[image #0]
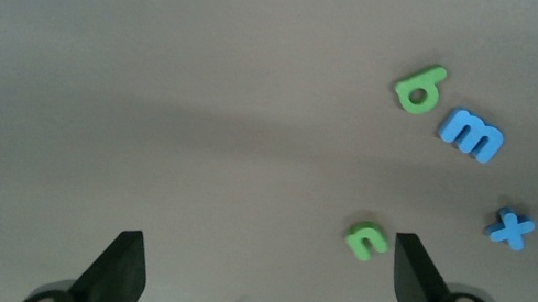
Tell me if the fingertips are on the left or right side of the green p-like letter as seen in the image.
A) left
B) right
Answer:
A
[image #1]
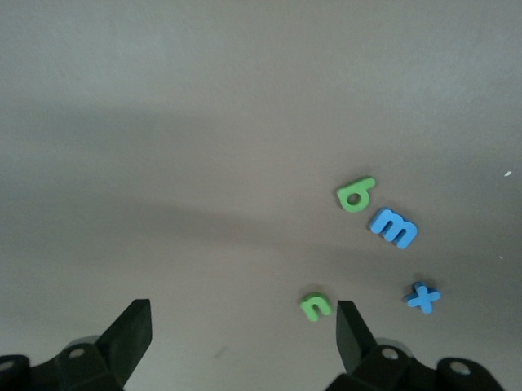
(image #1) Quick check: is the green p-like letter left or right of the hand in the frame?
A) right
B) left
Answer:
A
